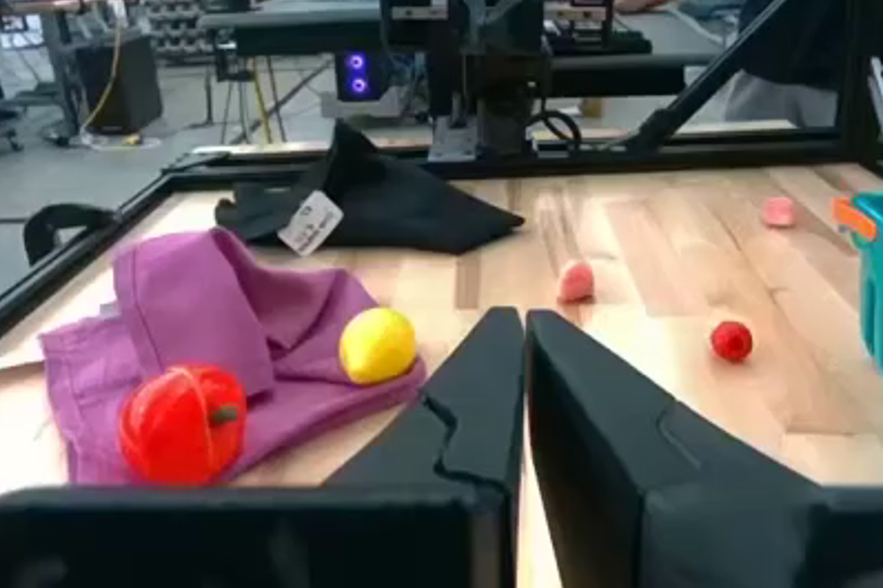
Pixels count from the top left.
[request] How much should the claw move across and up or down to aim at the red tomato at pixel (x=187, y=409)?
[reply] Getting the TCP in line with the red tomato at pixel (x=187, y=409) takes 136 mm to the left and 145 mm down.
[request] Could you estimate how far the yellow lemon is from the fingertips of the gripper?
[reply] From the end effector fingertips to the yellow lemon it is 306 mm.
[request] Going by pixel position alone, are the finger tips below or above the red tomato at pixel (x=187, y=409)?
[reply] In the frame, the finger tips are above the red tomato at pixel (x=187, y=409).
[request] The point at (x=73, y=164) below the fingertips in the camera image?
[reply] No.
